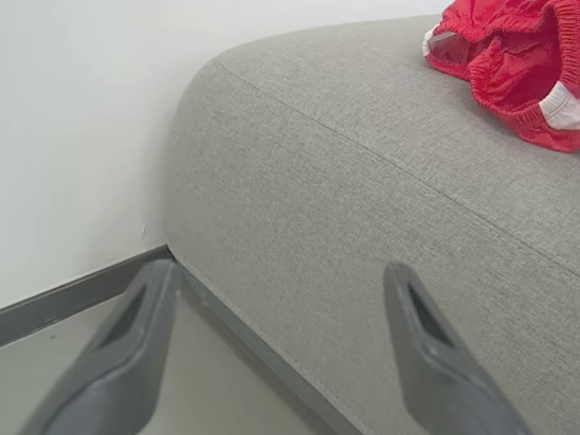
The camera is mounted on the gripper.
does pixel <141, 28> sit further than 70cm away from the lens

nope

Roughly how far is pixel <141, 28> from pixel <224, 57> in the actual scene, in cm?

Looks like 8.5cm.

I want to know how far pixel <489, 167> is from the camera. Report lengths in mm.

Pixel <489, 167> sits about 358mm away.

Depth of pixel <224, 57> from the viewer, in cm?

Roughly 50.2cm.

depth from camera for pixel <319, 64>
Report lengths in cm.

Estimated at 46.5cm.

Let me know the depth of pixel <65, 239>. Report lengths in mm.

About 554mm.

